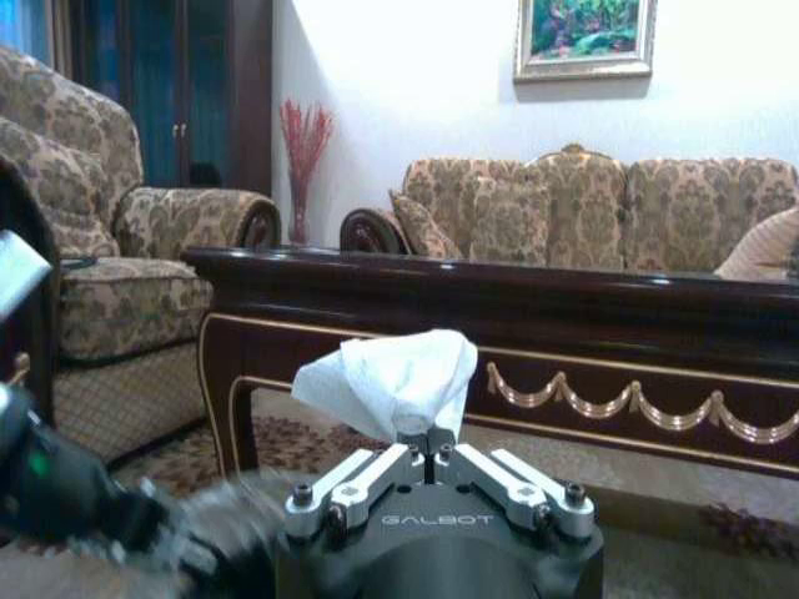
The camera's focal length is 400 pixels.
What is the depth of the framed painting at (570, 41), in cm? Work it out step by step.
Physical span ~ 76.3 cm
Edges: (517, 41), (653, 41)
Span in pixels = 653 - 517 = 136 px
Distance = focal length * physical span / span in pixels = 400 * 76.3 / 136 = 224.4 cm
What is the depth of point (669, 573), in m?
0.89
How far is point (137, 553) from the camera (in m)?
0.35
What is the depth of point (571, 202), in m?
2.21
